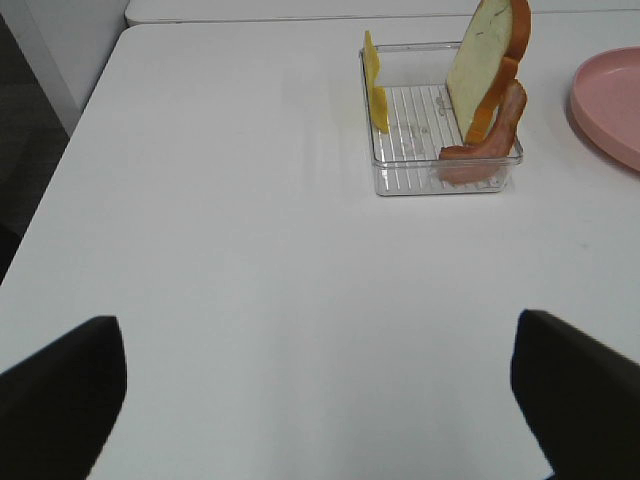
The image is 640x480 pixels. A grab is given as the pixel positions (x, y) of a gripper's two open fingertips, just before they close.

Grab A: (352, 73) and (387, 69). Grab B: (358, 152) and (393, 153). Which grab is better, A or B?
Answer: A

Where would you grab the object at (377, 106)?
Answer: [[354, 95], [394, 93]]

